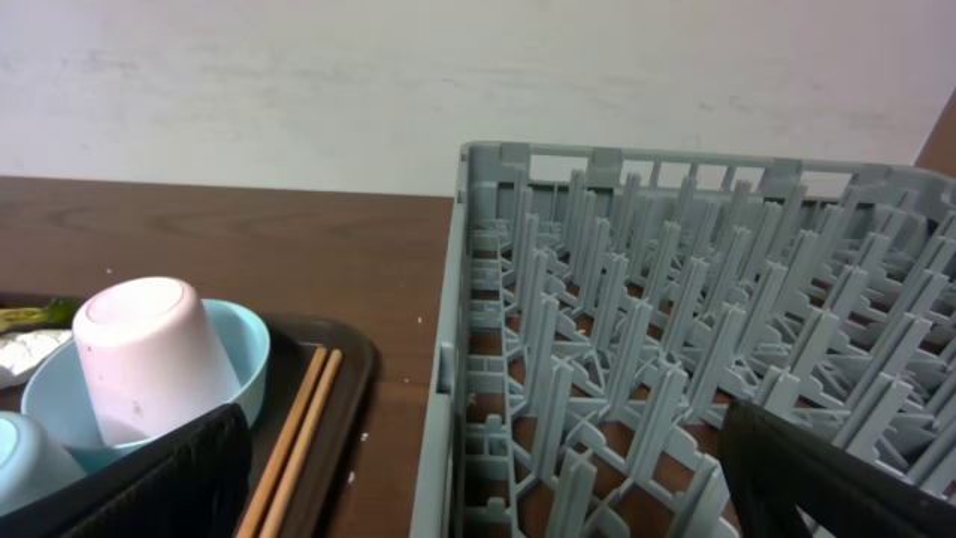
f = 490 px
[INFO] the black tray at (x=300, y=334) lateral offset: 5.2 inches left
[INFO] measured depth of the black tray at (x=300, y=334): 14.5 inches
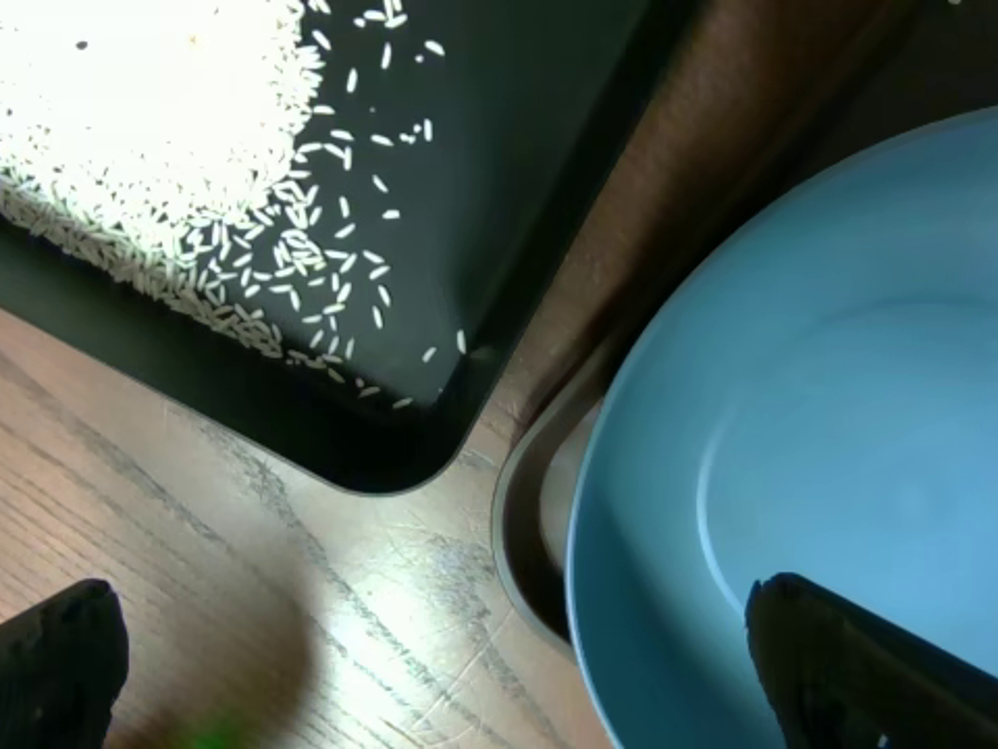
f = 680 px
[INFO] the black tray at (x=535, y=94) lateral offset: 1.1 inches right
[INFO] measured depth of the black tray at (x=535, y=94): 7.3 inches
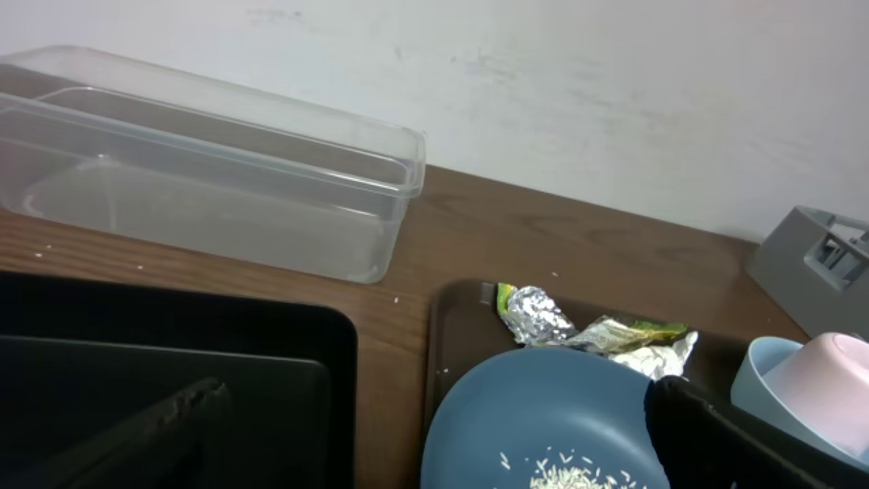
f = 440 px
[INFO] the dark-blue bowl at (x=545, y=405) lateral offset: 2.8 inches right
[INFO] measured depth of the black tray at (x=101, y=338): 10.2 inches
